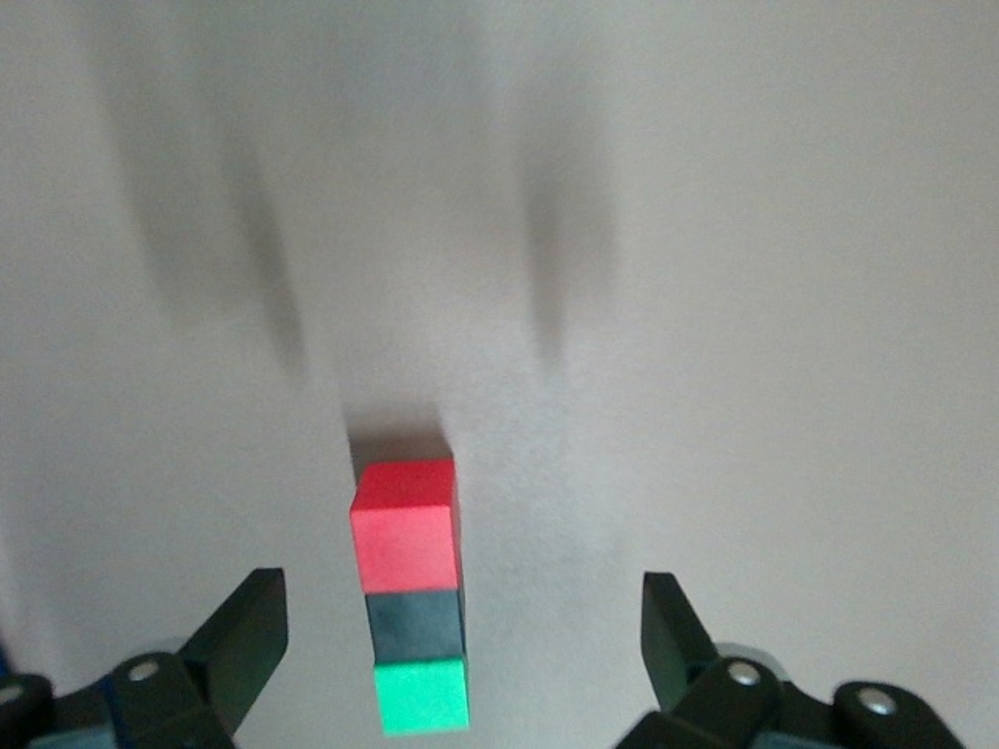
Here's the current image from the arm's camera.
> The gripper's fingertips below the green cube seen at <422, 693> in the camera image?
no
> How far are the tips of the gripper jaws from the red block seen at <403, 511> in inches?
approx. 1.3in
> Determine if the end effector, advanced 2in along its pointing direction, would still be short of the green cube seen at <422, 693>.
no
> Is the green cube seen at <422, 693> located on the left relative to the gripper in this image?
yes
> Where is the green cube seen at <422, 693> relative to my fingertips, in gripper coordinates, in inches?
0.6in left, then 1.4in down, then 0.7in forward
